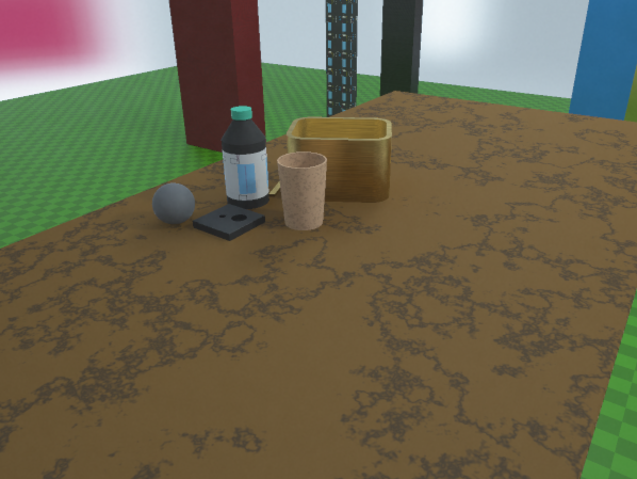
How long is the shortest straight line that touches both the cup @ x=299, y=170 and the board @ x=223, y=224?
approx. 0.028 metres
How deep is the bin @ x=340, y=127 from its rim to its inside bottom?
approx. 0.092 metres
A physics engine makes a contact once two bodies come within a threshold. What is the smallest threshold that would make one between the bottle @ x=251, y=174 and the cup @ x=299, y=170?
approx. 0.053 metres
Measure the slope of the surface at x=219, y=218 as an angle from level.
approx. 1 degree
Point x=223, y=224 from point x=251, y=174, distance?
approx. 0.096 metres
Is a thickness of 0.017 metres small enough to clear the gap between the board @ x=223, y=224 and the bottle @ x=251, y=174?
no
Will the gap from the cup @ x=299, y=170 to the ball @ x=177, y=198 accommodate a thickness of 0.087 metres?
yes
